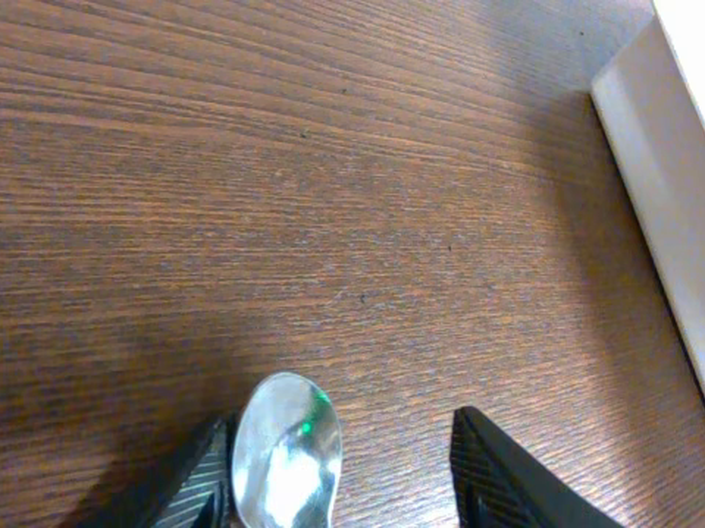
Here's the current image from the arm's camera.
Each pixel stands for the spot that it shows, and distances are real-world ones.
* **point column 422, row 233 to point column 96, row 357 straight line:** 9.7 cm
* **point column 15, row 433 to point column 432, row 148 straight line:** 13.9 cm
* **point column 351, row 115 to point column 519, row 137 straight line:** 8.2 cm
